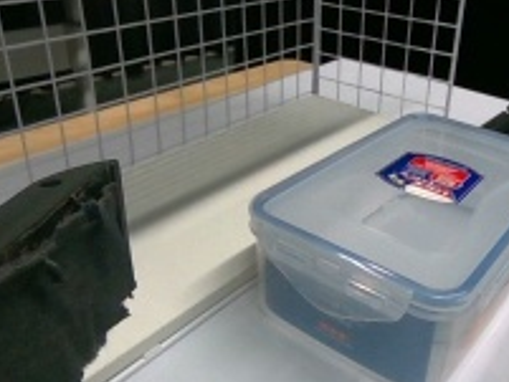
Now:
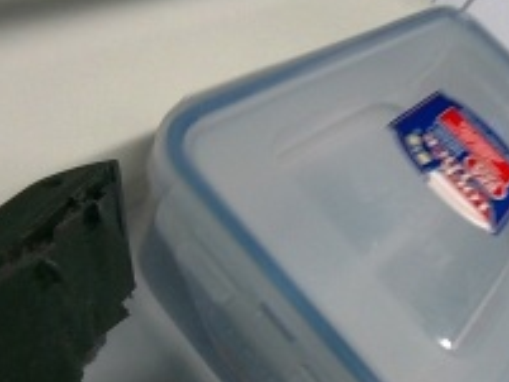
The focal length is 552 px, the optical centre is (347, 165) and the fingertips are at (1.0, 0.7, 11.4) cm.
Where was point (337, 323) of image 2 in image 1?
[363, 255]
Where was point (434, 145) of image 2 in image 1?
[406, 175]
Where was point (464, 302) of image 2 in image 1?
[443, 235]
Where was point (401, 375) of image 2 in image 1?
[406, 270]
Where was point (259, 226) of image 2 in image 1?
[310, 227]
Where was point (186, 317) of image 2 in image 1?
[296, 312]
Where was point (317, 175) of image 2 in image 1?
[339, 203]
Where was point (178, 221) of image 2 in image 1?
[268, 239]
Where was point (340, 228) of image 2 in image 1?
[356, 220]
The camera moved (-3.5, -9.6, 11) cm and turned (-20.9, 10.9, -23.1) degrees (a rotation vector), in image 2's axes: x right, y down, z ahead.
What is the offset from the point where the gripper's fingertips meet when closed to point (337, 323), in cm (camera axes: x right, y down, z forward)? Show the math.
In image 1: (363, 255)
Lens distortion: small
Corrected for the turn = (363, 255) rotated by (20.9, -10.9, 23.1) degrees = (262, 33)
Disparity in y = 33 − 323 = -290 px
Pixels from centre = 33 − 165 = -132 px
Depth = (focal length × move down − pixels from centre × move ahead) ÷ disparity = (552 × (-9.6) − (-132) × 11) ÷ (-290) = (-5299.2 − (-1452)) ÷ (-290) = -3847.2 ÷ (-290) = 13.3 cm
Right of the camera = (x − centre x) × depth ÷ focal length = (337 − 347) × 13.3 ÷ 552 = -0.2 cm
Down from the camera = (y − centre y) × depth ÷ focal length = (323 − 165) × 13.3 ÷ 552 = 3.8 cm
Offset = (right, down, depth) − fingertips = (-0.2, 3.8, 13.3) − (1.0, 0.7, 11.4) = (-1.2, 3.1, 1.9) cm
Would the fingertips close on that exact spot? no
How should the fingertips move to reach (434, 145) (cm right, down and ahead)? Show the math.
In image 1: (406, 175)
Lens distortion: small
Corrected for the turn = (406, 175) rotated by (20.9, -10.9, 23.1) degrees = (336, -26)
Disparity in y = -26 − 145 = -171 px
Pixels from centre = -26 − 165 = -191 px
Depth = (focal length × move down − pixels from centre × move ahead) ÷ disparity = (552 × (-9.6) − (-191) × 11) ÷ (-171) = (-5299.2 − (-2101)) ÷ (-171) = -3198.2 ÷ (-171) = 18.7 cm
Right of the camera = (x − centre x) × depth ÷ focal length = (434 − 347) × 18.7 ÷ 552 = 2.9 cm
Down from the camera = (y − centre y) × depth ÷ focal length = (145 − 165) × 18.7 ÷ 552 = -0.7 cm
Offset = (right, down, depth) − fingertips = (2.9, -0.7, 18.7) − (1.0, 0.7, 11.4) = (1.9, -1.4, 7.3) cm
Would the fingertips close on that exact spot? no
